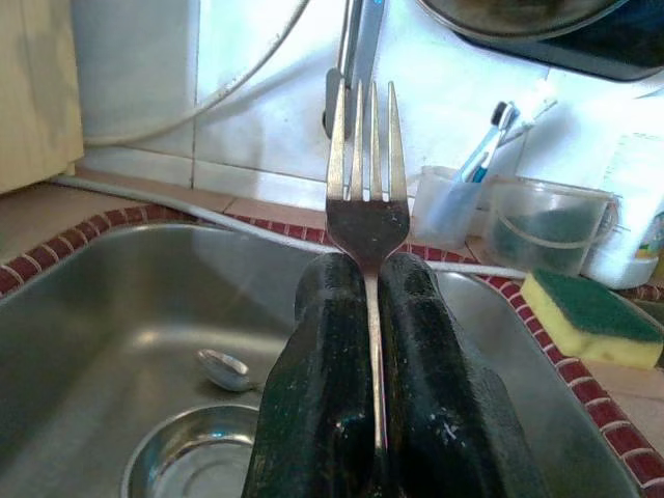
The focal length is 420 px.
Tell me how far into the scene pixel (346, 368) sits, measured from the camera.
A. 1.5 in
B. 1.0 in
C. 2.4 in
C. 2.4 in
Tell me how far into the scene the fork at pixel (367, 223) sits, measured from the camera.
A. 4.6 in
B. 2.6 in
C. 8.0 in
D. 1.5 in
A. 4.6 in
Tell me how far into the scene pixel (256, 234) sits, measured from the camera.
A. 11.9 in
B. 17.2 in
B. 17.2 in
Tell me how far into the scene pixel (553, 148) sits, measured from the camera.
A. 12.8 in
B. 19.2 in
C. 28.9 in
B. 19.2 in
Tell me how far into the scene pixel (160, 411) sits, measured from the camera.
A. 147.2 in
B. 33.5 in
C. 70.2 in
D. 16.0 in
D. 16.0 in
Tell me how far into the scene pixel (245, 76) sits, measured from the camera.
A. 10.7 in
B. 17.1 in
B. 17.1 in
